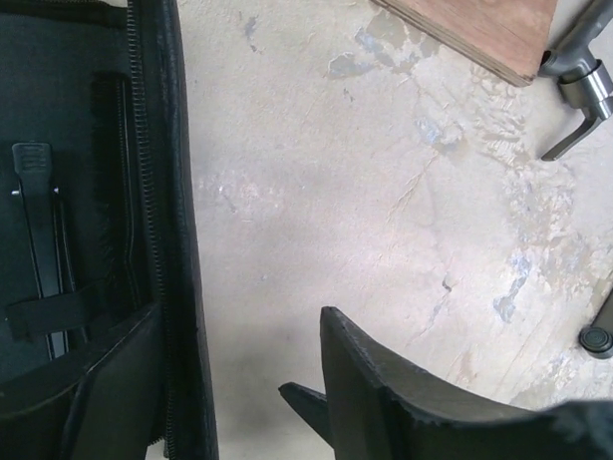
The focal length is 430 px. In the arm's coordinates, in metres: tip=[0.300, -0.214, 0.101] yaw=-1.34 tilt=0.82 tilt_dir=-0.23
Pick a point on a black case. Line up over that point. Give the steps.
Black case: at (31, 87)
Spot straight below the gripper: (176, 268)
Gap right in the image ≈ -0.064 m
Gap up in the image ≈ 0.084 m
Image right, in the arm's axes = (cos(yaw), sin(yaw)) = (cos(-1.34), sin(-1.34)) = (0.229, -0.973)
Image up, in the arm's axes = (-sin(yaw), cos(yaw)) = (0.973, 0.229)
Move = gap right × image right + gap up × image up = -0.064 × (0.229, -0.973) + 0.084 × (0.973, 0.229) = (0.067, 0.082) m
Target = tip + move = (0.300, -0.214) + (0.067, 0.082) = (0.367, -0.132) m
Distance to move = √(0.067² + 0.082²) = 0.106 m
Already lined up (within 0.02 m)? 0.106 ≥ 0.02, so no
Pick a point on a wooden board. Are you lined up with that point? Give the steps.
Wooden board: at (495, 30)
Spot straight below the gripper: (176, 268)
Gap right in the image ≈ 0.212 m
Gap up in the image ≈ 0.147 m
Image right, in the arm's axes = (cos(yaw), sin(yaw)) = (cos(-1.34), sin(-1.34)) = (0.229, -0.973)
Image up, in the arm's axes = (-sin(yaw), cos(yaw)) = (0.973, 0.229)
Move = gap right × image right + gap up × image up = 0.212 × (0.229, -0.973) + 0.147 × (0.973, 0.229) = (0.192, -0.173) m
Target = tip + move = (0.300, -0.214) + (0.192, -0.173) = (0.492, -0.387) m
Distance to move = √(0.192² + (-0.173)²) = 0.258 m
Lined up (within 0.02 m)? 0.258 ≥ 0.02, so no
